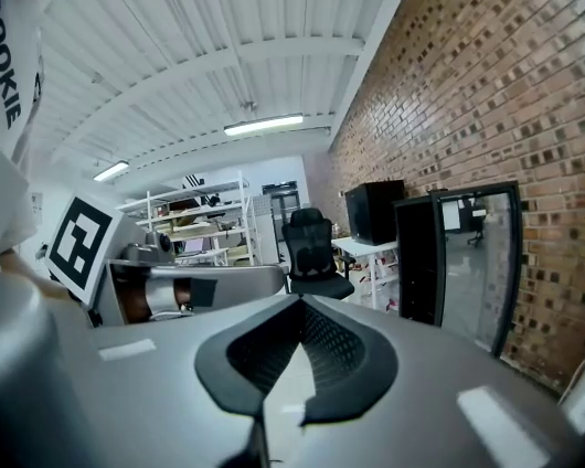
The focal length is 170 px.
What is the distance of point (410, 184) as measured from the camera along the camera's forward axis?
109.0cm

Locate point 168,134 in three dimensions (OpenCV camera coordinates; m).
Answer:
(-2.221, -1.685, 2.251)

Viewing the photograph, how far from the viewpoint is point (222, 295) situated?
124 mm

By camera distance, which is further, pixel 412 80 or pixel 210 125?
pixel 210 125

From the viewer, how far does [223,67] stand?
1.271m

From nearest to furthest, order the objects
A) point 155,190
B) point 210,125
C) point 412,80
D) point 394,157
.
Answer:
point 412,80
point 394,157
point 210,125
point 155,190

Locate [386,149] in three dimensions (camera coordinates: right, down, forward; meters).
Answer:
(0.869, -0.765, 1.277)

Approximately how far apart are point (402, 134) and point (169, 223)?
350.2 cm

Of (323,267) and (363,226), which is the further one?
(323,267)

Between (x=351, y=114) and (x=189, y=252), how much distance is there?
3.039 metres

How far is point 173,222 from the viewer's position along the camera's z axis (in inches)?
104.24

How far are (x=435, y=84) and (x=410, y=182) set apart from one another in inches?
28.49

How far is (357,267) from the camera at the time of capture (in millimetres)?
1517

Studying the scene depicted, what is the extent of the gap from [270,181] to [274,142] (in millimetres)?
1756

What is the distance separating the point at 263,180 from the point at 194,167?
2.053 m

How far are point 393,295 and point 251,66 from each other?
2.729 m

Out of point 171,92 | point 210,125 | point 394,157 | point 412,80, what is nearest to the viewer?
point 412,80

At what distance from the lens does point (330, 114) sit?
98.80 inches

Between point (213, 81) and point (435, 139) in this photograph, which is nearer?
point (435, 139)

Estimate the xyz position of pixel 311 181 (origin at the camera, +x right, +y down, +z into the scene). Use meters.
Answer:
(0.545, -1.491, 4.558)

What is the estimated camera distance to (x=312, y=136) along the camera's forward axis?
9.743 ft

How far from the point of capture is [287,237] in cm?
160.3

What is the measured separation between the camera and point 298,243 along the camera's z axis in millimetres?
1605
